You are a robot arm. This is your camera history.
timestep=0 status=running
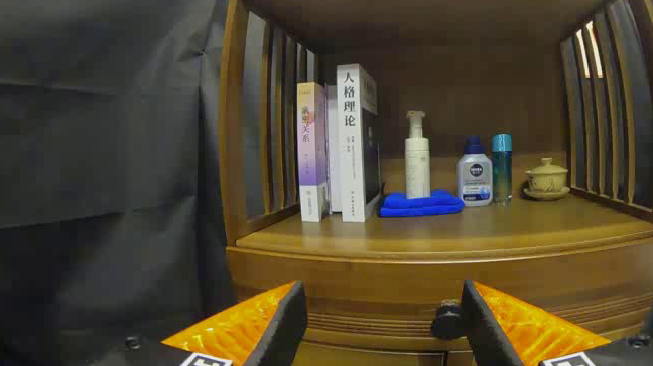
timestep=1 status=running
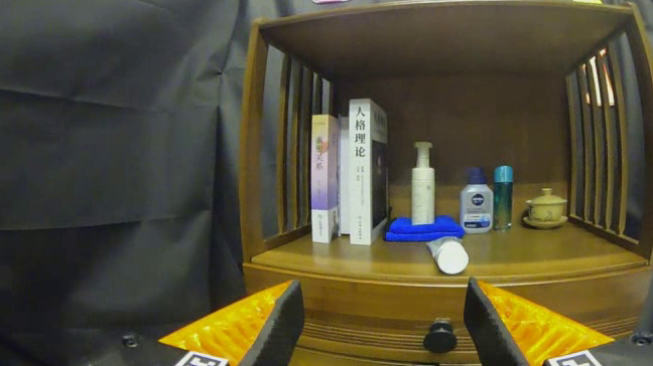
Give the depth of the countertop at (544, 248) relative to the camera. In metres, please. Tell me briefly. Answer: 0.398 m.
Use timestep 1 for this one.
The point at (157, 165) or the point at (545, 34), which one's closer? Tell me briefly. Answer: Should be the point at (545, 34).
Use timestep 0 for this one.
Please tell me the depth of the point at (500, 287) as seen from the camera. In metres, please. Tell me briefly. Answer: Depth: 0.288 m.
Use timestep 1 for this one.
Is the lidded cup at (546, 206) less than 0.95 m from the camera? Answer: Yes
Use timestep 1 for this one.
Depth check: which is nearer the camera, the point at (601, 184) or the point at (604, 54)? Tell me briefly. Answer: The point at (604, 54) sits closer.
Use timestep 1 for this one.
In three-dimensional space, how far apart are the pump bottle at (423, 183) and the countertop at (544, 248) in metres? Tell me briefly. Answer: The distance is about 0.260 m.
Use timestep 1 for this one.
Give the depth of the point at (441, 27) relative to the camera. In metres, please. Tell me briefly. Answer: Its depth is about 0.412 m.
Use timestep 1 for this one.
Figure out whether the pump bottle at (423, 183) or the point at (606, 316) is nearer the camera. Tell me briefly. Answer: I'd say the point at (606, 316).
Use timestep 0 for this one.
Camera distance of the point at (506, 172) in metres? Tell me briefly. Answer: Its depth is about 0.507 m.
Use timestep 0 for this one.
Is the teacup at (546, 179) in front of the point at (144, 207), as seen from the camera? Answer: Yes
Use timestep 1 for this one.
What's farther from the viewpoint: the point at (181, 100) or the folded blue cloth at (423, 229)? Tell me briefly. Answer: Probably the point at (181, 100).
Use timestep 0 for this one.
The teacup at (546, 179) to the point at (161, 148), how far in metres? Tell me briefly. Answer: approx 0.932 m
